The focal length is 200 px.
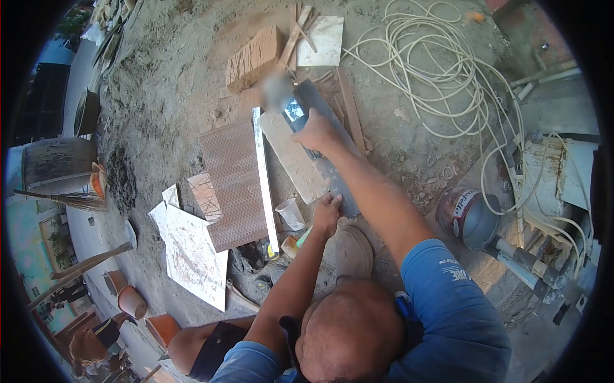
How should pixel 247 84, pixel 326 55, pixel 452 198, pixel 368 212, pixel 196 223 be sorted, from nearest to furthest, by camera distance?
1. pixel 368 212
2. pixel 452 198
3. pixel 326 55
4. pixel 247 84
5. pixel 196 223

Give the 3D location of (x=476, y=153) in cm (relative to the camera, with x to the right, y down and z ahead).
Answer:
(58.3, -14.4, 47.5)

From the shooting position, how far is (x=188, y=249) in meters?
0.729

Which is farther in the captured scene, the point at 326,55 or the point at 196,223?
the point at 196,223

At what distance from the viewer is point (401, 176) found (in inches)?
20.96

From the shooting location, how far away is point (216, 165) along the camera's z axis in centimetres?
59.0

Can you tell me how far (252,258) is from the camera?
2.075ft

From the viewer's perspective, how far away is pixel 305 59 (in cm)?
55.9

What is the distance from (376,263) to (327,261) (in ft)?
0.540

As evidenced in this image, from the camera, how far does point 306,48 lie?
1.820 feet

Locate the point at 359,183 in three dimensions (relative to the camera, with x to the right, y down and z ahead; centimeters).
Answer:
(9.6, -2.1, 34.6)

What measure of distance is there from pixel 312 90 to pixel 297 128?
14.6 centimetres

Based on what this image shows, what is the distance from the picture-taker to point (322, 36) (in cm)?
54.4

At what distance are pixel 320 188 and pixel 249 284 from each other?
0.501 metres

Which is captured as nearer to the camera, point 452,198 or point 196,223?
point 452,198

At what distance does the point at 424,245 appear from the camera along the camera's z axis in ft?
0.772

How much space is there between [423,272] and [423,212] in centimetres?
40.2

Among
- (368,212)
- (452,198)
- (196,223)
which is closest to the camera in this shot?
(368,212)

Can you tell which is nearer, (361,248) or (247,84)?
(361,248)

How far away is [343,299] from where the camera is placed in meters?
0.200

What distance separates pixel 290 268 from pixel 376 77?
23.78 inches

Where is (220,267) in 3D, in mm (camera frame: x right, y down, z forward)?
(-340, 285, 689)

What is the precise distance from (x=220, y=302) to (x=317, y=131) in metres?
0.782
